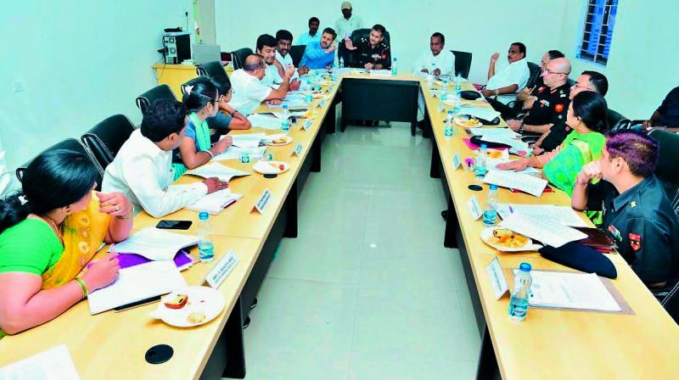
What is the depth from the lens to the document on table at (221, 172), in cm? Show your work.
Edge pixels: (185, 172), (250, 174)
True size parallel to the image plane ≈ 34.3 cm
Size in the image = √((250 − 185)² + (174 − 172)²) = 65 px
Focal length ≈ 480 px
Depth = focal length × true size / size in the image = 480 × 34.3 / 65 = 253.3 cm
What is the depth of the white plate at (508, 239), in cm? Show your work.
Edge pixels: (483, 228), (536, 251)
True size parallel to the image plane ≈ 22.0 cm
Size in the image = √((536 − 483)² + (251 − 228)²) = 58 px
Depth = focal length × true size / size in the image = 480 × 22.0 / 58 = 182.1 cm
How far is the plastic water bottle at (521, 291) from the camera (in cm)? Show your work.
Edge pixels: (526, 262), (516, 320)
True size parallel to the image plane ≈ 17.9 cm
Size in the image = √((526 − 516)² + (320 − 262)²) = 59 px
Depth = focal length × true size / size in the image = 480 × 17.9 / 59 = 145.6 cm
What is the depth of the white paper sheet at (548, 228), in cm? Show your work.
Edge pixels: (499, 224), (586, 236)
True size parallel to the image plane ≈ 35.5 cm
Size in the image = √((586 − 499)² + (236 − 224)²) = 88 px
Depth = focal length × true size / size in the image = 480 × 35.5 / 88 = 193.6 cm
